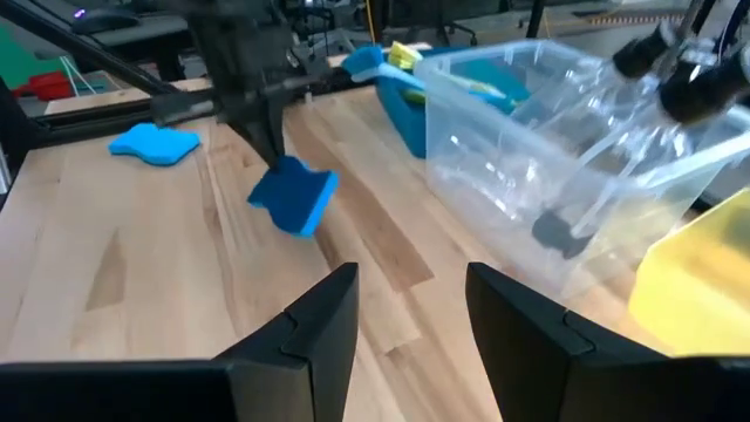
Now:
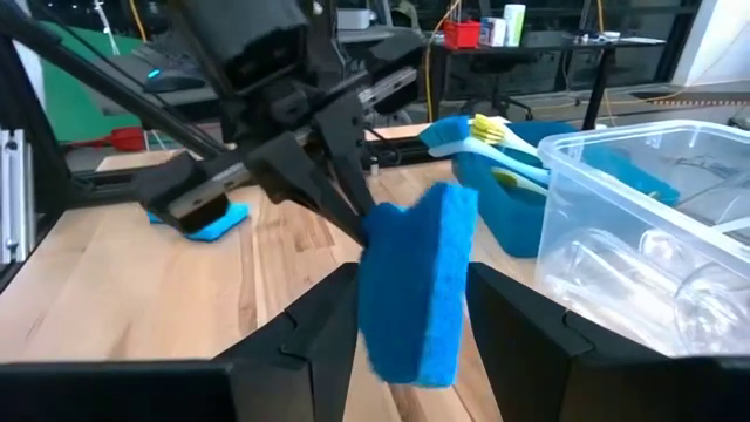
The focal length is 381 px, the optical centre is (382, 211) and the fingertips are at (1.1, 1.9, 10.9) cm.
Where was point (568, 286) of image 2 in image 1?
[452, 173]
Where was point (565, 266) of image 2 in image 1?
[448, 157]
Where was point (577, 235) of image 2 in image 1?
[450, 132]
